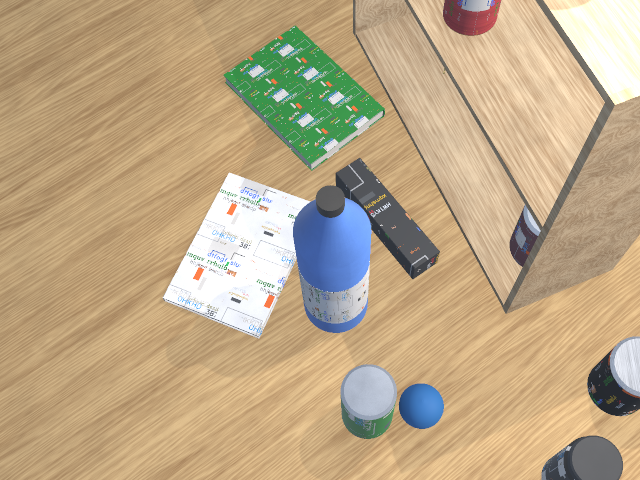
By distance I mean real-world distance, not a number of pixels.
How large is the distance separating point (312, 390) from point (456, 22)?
19.69 inches

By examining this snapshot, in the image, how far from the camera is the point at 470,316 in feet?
3.584

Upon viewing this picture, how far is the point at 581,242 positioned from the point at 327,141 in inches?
16.46

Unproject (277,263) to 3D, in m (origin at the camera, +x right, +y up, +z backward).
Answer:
(-0.059, -0.033, -1.121)

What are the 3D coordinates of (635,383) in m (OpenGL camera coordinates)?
(0.368, -0.167, -0.936)

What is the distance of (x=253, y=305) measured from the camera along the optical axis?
1097mm

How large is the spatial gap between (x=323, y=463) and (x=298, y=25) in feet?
2.297

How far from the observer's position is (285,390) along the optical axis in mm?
1059

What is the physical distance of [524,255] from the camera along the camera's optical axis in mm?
1075

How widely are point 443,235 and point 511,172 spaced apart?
0.262m

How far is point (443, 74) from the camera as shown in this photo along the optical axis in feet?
4.095

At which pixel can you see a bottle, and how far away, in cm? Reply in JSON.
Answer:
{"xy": [333, 260], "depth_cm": 87.3}

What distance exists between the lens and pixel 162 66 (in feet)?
4.221

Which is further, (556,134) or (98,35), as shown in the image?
(98,35)

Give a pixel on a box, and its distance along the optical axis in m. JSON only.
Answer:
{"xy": [388, 218], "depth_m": 1.113}

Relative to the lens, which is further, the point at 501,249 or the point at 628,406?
the point at 501,249

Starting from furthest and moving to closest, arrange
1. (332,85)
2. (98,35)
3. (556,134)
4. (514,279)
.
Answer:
(98,35)
(332,85)
(514,279)
(556,134)

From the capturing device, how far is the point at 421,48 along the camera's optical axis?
1270 mm

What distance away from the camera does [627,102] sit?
643mm
